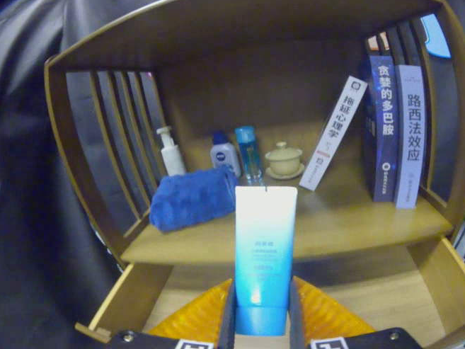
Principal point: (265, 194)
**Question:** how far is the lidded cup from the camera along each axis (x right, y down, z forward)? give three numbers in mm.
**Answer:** [42, -84, 480]

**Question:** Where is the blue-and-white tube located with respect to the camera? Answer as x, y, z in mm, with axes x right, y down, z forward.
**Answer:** [0, 41, 129]

